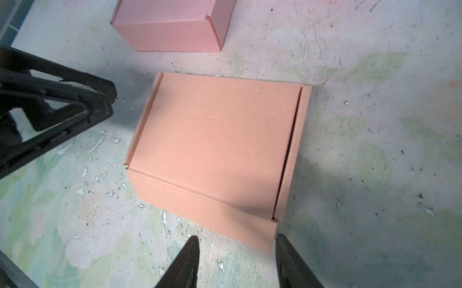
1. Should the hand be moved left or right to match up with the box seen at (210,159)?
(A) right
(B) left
B
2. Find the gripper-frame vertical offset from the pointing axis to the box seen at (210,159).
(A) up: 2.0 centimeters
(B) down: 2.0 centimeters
A
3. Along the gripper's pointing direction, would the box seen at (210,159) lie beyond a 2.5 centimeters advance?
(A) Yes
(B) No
A
